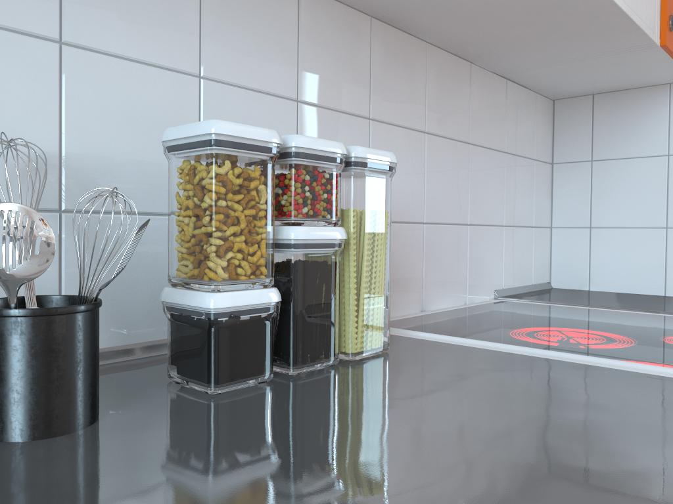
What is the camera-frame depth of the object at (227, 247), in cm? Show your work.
Edge pixels: (222, 120), (220, 392)
Physical size across the view ≈ 31.8 cm
Apparent size = √((222 - 220)² + (392 - 120)²) = 272 px
Focal length ≈ 580 px
Distance from the camera = focal length × physical size / apparent size = 580 × 31.8 / 272 = 67.8 cm
